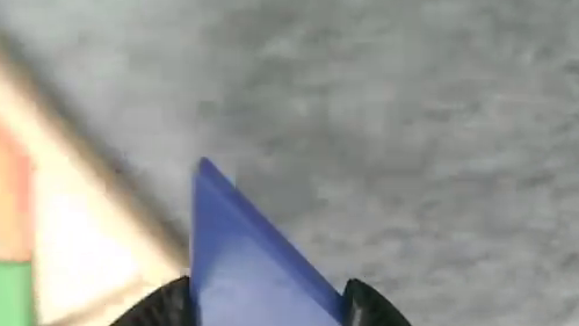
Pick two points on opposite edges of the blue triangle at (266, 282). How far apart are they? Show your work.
Real size ≈ 3.1 cm
Opposite edges: (190, 281), (328, 283)
Size in the image = √((328 − 190)² + (283 − 281)²) = 138 px
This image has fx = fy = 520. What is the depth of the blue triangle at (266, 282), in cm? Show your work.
Depth = focal length × real size / size in the image = 520 × 3.1 / 138 = 11.7 cm
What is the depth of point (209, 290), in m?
0.117
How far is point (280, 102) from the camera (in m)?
0.130
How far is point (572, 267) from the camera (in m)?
0.151
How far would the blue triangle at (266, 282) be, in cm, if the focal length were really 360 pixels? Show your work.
Depth = focal length × real size / size in the image = 360 × 3.1 / 138 = 8.1 cm
